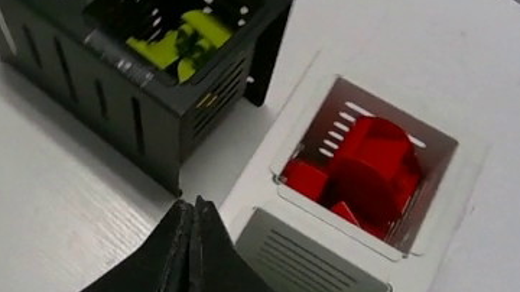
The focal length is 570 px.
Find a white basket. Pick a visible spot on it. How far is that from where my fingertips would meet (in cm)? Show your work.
Where the fingertips would meet: pixel (194, 214), depth ≈ 14.9 cm
White basket: pixel (319, 259), depth ≈ 28.8 cm
Forward = object depth − fingertip depth = 28.8 − 14.9 = 13.9 cm
Right of the fingertips ≈ 5.8 cm
Down from the fingertips ≈ 3.8 cm
Straight-line distance = √(forward² + right² + down²) = √(13.9² + 5.8² + 3.8²) = 15.5 cm
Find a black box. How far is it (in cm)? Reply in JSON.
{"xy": [62, 41], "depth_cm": 32.8}
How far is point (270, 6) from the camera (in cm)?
33.1
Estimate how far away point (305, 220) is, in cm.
27.7
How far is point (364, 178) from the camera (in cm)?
32.3
